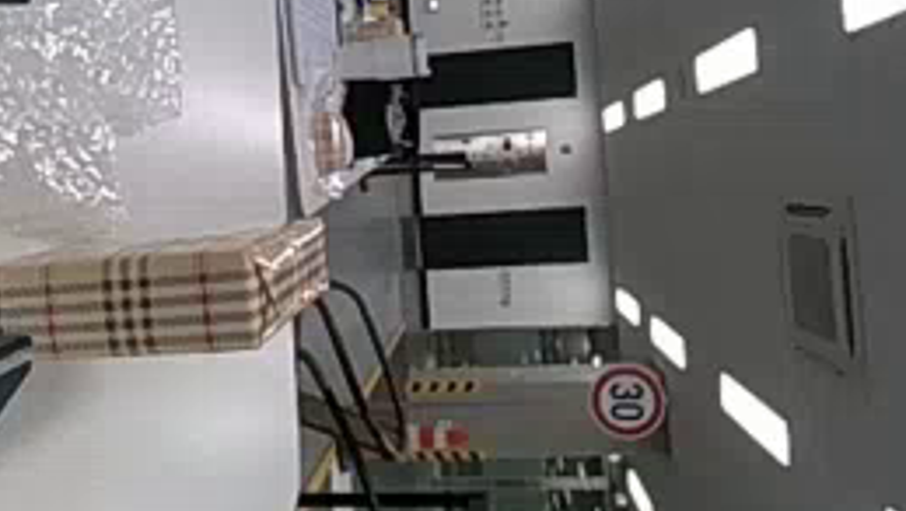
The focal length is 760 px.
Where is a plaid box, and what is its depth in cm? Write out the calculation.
Location: (201, 295)
Edges: (129, 249), (142, 356)
Span in pixels = √((142 - 129)² + (356 - 249)²) = 108 px
Actual span ≈ 3.3 cm
Distance = focal length · actual span / span in pixels = 760 · 3.3 / 108 = 23.2 cm
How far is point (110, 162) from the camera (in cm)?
33.7
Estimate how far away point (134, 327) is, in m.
0.228
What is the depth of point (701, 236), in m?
6.124
